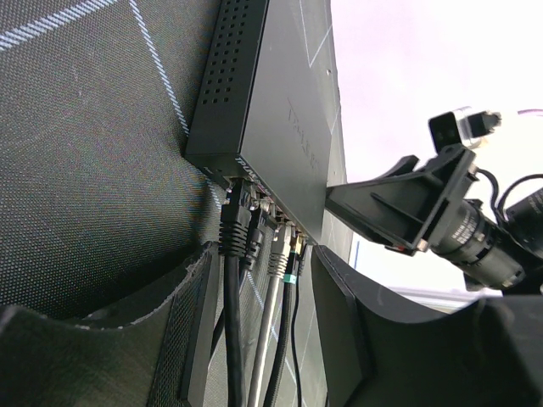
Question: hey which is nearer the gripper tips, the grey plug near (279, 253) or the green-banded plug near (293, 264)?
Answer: The grey plug.

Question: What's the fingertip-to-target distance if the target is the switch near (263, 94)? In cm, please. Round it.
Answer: About 7 centimetres.

